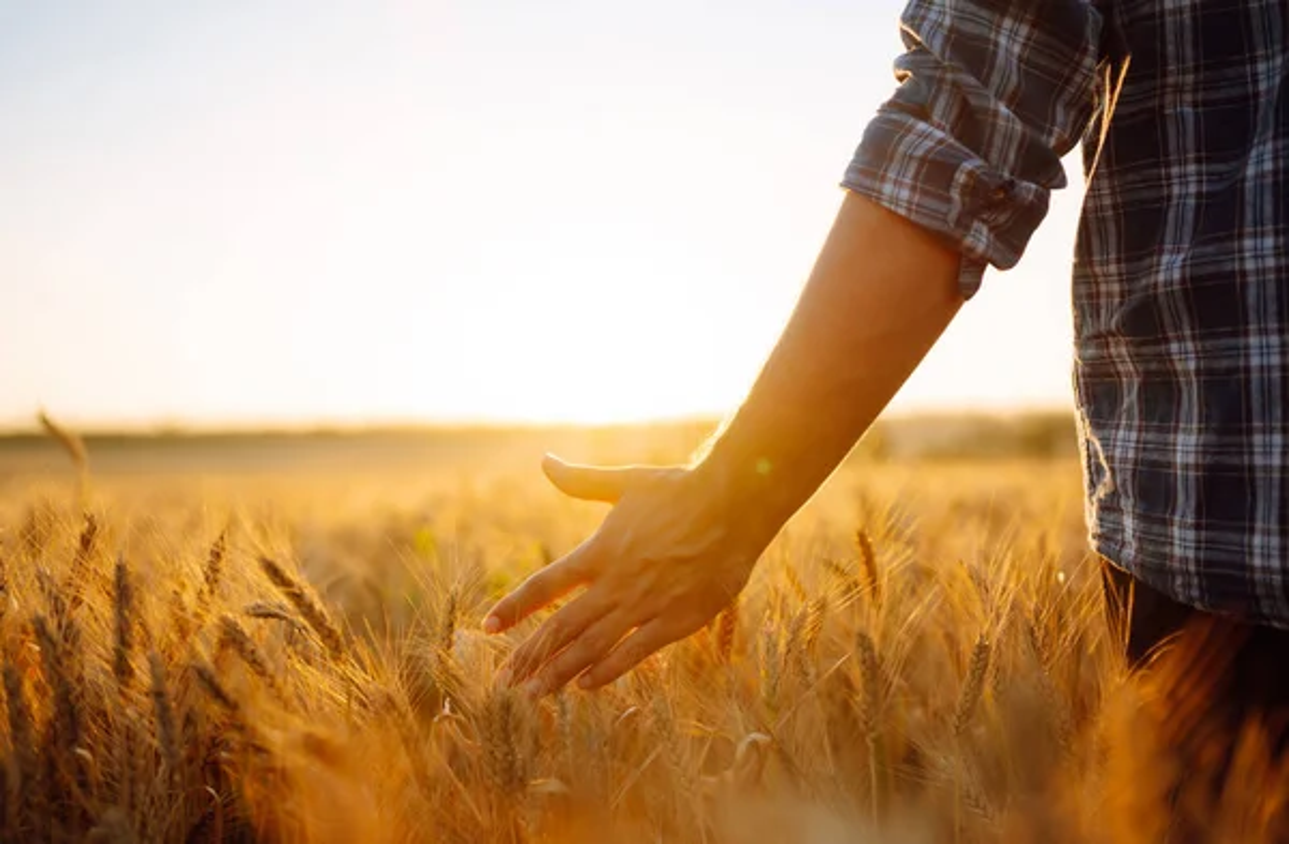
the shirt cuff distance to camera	101.8 cm
